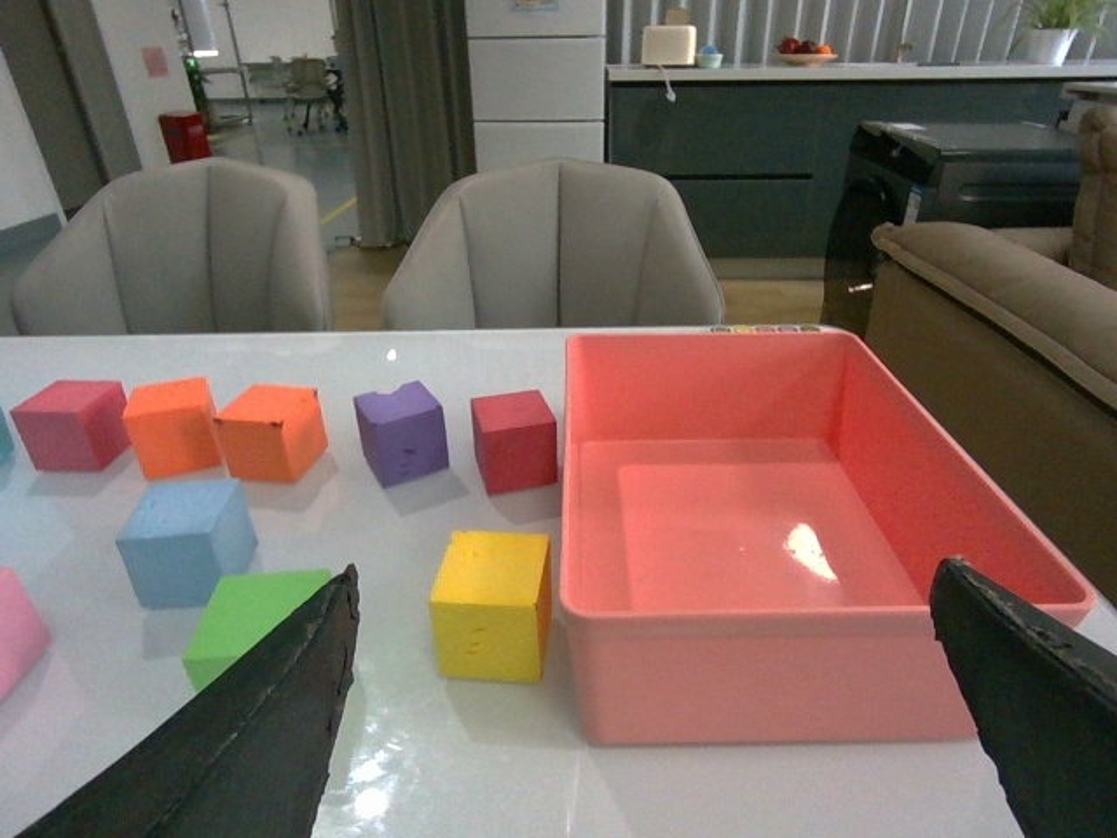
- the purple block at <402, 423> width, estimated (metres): 0.073
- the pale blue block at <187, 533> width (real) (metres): 0.087
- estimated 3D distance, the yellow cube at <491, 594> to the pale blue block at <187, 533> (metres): 0.205
